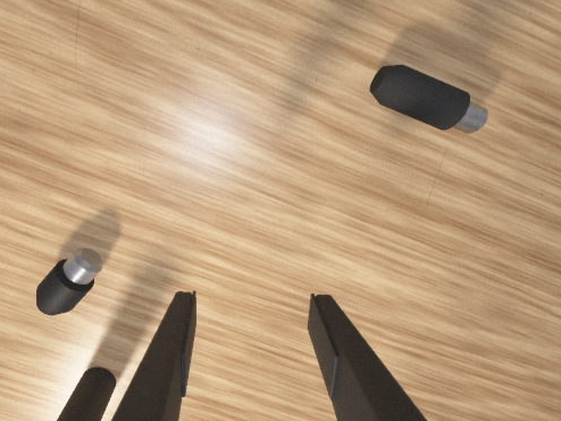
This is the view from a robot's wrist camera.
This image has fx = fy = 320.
The gripper should point straight at the cylinder. How far must it move in each in-plane direction (inches)?
Answer: Left: 3.4 inches / down: 3.1 inches
With depth held fixed, what translation aligns the gripper with the point at (266,161) (inches)?
Answer: Right: 0.4 inches / up: 1.8 inches
Relative to the gripper, where exactly is the plug at (427,99): left/right, above/below, ahead/behind (inches)?
Answer: Right: 3.0 inches / up: 3.0 inches / forward: 1.5 inches
With depth held fixed, what translation aligns the gripper with the point at (1,221) (inches)?
Answer: Left: 5.2 inches / up: 0.5 inches
